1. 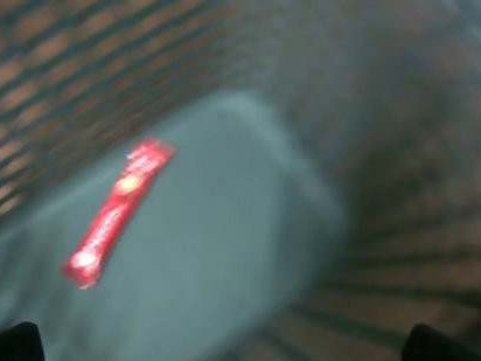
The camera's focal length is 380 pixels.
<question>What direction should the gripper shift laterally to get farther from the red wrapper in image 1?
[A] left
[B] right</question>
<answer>[B]</answer>
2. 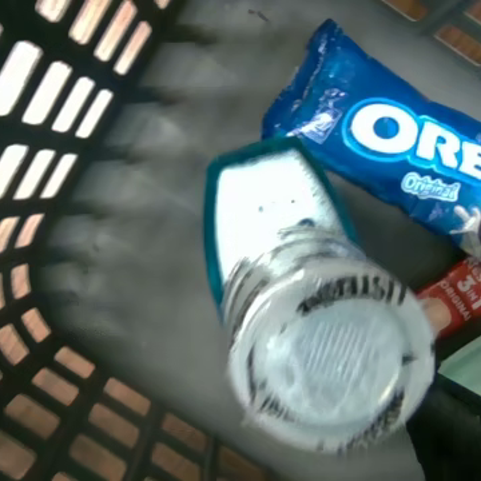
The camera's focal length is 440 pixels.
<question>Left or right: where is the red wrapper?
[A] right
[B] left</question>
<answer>[A]</answer>
